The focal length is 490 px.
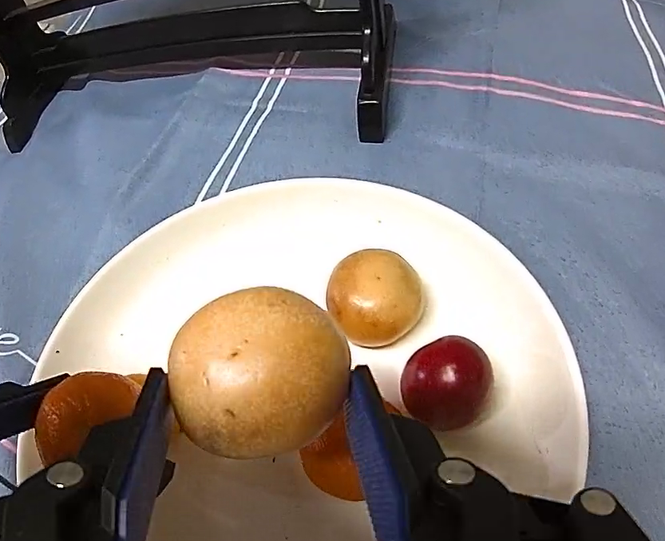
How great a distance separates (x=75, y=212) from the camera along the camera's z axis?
12.39 inches

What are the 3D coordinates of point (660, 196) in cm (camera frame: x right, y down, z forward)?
(19.8, -4.1, 24.3)

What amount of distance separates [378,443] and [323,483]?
0.323ft

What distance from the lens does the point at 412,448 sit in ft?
0.295

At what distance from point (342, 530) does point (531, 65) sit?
32.2 centimetres

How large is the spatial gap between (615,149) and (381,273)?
183 millimetres

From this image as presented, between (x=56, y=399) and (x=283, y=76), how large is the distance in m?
0.313

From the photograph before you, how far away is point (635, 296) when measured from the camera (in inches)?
8.64

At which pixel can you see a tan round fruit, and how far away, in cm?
[259,371], 10.5 cm

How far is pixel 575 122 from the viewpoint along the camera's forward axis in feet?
0.932

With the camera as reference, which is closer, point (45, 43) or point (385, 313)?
point (385, 313)

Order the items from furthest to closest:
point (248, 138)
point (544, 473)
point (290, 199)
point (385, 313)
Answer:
point (248, 138) → point (290, 199) → point (385, 313) → point (544, 473)

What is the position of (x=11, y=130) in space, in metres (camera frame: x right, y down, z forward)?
(-0.299, -0.133, 0.377)

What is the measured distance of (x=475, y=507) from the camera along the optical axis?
72mm

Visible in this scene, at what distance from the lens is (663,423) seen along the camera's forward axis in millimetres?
184

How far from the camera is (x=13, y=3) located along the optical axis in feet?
1.133

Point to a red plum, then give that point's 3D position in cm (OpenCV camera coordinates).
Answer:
[447,382], at (4.5, 4.3, 18.3)

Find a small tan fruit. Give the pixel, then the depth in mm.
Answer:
(375, 298), 213 mm

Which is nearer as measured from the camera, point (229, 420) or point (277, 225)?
point (229, 420)

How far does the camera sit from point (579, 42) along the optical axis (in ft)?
1.057
